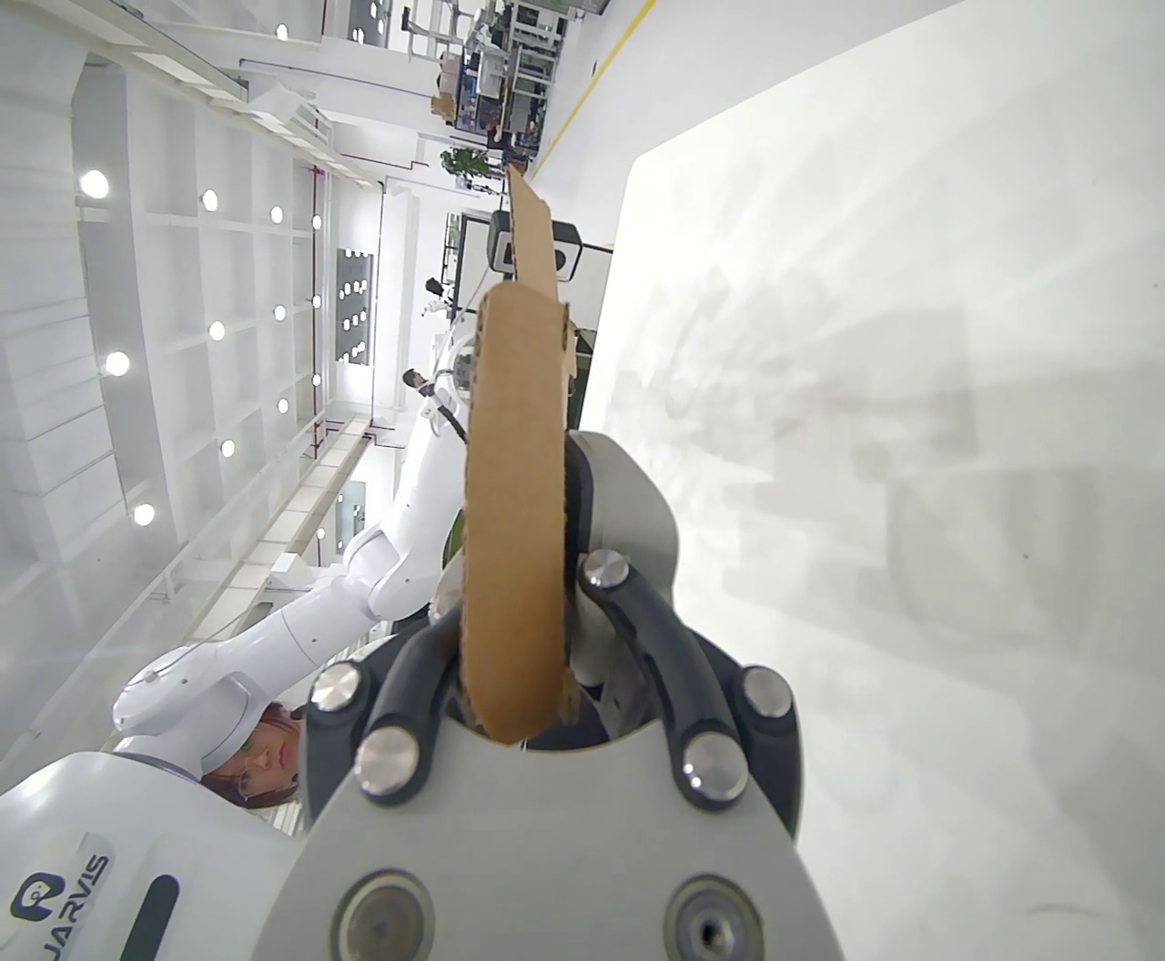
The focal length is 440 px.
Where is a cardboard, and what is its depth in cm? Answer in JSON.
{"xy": [520, 685], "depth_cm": 7.2}
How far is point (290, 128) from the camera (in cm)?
455.5
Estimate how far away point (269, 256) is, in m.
5.440
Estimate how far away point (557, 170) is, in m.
4.122
